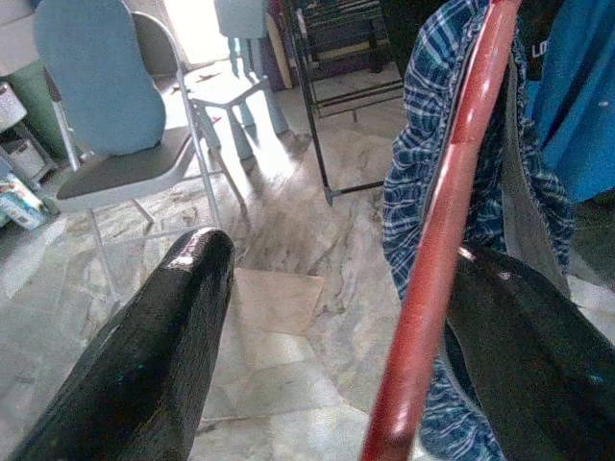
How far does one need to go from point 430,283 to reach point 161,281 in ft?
0.172

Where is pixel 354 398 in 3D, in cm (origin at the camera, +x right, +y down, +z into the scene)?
(9.3, 38.7, 88.5)

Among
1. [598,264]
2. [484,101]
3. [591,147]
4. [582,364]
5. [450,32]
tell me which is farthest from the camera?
[598,264]

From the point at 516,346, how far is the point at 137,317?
64 mm

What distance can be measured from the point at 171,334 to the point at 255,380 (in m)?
0.986

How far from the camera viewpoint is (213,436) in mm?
894

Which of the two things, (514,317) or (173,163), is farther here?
(173,163)

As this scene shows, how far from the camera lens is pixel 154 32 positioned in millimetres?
1103

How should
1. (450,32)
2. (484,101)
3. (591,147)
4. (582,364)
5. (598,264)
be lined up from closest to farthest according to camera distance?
(582,364) < (484,101) < (450,32) < (591,147) < (598,264)

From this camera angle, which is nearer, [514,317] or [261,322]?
[514,317]

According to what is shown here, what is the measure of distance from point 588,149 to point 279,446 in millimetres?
896

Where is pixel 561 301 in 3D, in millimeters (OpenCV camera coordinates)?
(43, 13, 68)

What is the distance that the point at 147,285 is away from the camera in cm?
7.2

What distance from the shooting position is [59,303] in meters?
1.347

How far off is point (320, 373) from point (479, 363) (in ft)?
3.042

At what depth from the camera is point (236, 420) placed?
0.909 metres

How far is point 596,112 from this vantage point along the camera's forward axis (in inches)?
29.84

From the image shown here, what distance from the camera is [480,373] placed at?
78 millimetres

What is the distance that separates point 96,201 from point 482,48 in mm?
1112

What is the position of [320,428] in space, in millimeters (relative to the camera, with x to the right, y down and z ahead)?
(17, 441, 854)

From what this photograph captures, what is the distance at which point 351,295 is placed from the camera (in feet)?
3.613

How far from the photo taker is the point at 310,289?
45.23 inches

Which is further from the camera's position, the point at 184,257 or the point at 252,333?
the point at 252,333
